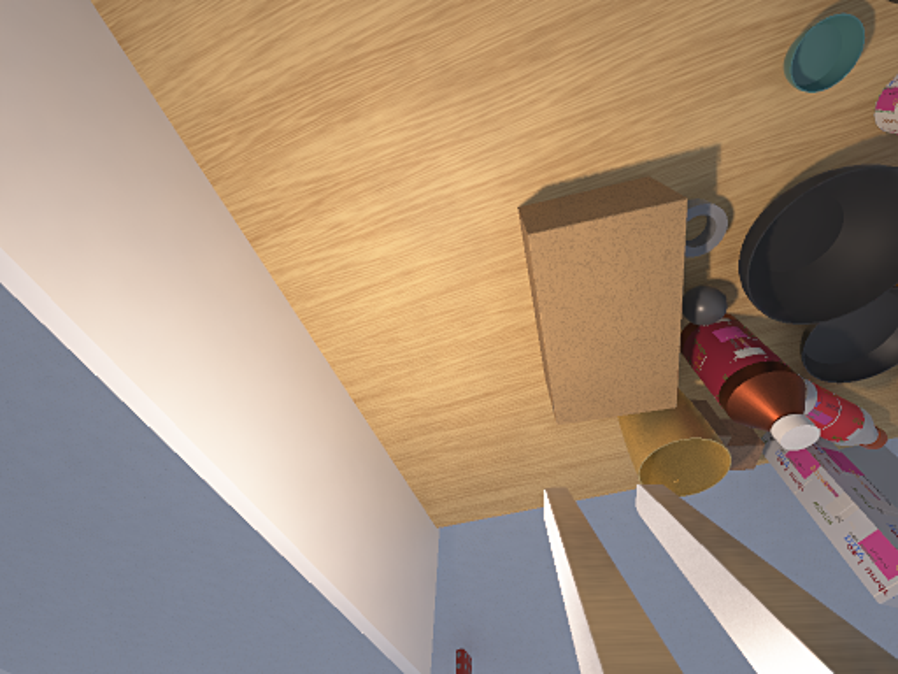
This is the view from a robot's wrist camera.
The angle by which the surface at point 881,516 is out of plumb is 0°.
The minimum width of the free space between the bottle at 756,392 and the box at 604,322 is 33 millimeters.
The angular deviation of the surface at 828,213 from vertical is 90°.
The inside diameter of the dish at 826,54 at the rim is 49 millimeters.
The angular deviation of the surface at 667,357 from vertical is 90°.
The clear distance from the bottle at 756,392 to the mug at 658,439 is 24 millimeters.
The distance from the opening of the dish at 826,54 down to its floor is 15 millimeters.
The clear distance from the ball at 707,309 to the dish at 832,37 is 174 millimeters.
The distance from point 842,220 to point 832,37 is 166 millimeters.
